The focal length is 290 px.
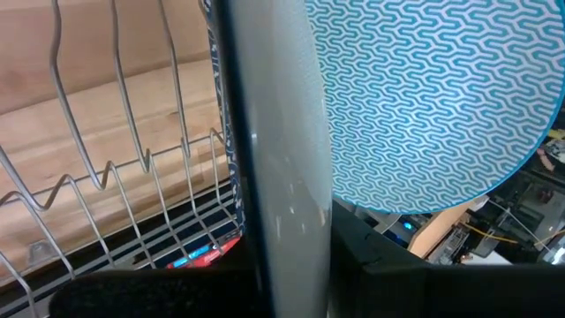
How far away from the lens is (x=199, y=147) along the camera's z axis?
0.280 meters

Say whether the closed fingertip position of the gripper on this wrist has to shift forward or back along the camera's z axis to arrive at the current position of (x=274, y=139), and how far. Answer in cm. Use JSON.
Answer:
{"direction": "back", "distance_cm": 4.2}

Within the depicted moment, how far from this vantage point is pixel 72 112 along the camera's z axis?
195 millimetres

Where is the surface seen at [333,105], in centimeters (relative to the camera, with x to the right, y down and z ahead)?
(4.1, -4.0, 22.7)

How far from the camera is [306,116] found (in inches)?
2.88

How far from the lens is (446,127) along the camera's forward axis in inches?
7.50

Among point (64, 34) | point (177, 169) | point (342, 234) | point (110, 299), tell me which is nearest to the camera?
point (110, 299)

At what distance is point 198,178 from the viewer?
0.298 meters

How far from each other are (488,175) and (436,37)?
95 mm

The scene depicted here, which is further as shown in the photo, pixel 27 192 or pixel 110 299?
pixel 27 192

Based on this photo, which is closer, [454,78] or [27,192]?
[454,78]

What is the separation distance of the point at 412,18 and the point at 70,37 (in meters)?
0.209

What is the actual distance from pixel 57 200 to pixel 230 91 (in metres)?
0.225

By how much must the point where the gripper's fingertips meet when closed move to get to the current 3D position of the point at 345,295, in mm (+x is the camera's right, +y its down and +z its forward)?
(6, 18, -34)

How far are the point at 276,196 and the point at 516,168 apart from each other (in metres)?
0.181

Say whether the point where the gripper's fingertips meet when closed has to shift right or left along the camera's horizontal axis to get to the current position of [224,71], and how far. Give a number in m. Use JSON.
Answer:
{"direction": "left", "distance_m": 0.023}

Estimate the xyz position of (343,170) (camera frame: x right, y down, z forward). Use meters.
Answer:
(0.053, 0.013, 0.246)

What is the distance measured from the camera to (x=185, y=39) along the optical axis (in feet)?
0.726

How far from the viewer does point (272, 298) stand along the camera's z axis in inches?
2.81

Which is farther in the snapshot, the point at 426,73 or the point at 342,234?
the point at 426,73

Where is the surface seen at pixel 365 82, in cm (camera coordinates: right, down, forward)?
(6.1, -5.3, 20.7)

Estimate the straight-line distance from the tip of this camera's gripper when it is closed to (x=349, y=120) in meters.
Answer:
0.132

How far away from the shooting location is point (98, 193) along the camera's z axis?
23.6cm

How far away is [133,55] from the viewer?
203 millimetres

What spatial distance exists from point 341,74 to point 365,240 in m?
0.160

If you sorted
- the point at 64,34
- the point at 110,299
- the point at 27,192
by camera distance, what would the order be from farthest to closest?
the point at 27,192 > the point at 64,34 > the point at 110,299

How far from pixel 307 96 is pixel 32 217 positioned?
244mm
